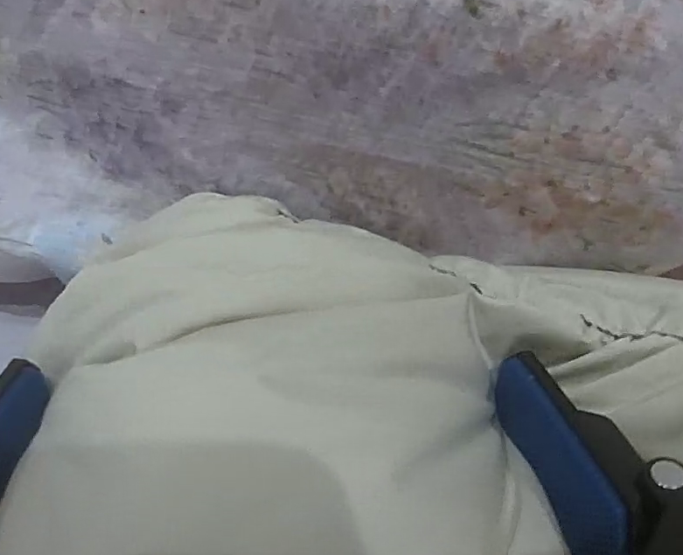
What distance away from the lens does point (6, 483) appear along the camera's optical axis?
0.082m

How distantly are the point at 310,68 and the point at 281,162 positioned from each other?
0.085 ft

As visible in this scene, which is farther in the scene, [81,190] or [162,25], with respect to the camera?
[81,190]

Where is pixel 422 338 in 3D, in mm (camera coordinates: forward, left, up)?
(114, -17, -13)

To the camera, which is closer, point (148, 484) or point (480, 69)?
point (148, 484)

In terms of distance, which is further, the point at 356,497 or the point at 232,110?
the point at 232,110

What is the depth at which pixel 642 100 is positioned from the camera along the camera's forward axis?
11.0 centimetres

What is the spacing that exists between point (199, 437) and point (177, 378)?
0.53 inches

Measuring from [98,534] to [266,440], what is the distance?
0.035 meters

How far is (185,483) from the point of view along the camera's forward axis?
86 mm

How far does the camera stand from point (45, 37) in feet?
0.398

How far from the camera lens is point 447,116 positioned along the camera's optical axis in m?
0.116

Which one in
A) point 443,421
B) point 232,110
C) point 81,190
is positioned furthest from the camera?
point 81,190

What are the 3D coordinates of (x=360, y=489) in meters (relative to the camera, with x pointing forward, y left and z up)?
(0.091, -0.004, -0.038)

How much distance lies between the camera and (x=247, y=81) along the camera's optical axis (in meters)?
0.120

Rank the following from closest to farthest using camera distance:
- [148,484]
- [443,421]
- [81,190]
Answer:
[148,484] < [443,421] < [81,190]

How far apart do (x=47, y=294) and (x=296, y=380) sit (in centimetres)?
11.8

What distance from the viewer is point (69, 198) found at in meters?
0.146

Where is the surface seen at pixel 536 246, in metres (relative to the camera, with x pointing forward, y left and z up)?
(0.128, -0.049, 0.007)

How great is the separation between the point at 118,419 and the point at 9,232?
8.9 centimetres

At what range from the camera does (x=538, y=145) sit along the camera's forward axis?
116mm

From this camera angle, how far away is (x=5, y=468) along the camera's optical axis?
83mm
